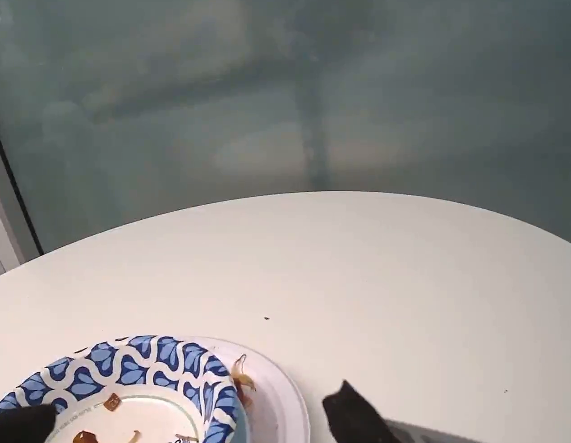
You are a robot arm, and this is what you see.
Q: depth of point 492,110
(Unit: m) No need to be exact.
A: 0.75 metres
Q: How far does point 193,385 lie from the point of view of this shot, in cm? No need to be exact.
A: 29 centimetres
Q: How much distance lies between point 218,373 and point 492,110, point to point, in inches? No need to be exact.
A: 26 inches
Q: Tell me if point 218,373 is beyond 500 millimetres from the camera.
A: no
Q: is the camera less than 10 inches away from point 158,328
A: no
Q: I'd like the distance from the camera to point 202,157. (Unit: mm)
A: 976 millimetres
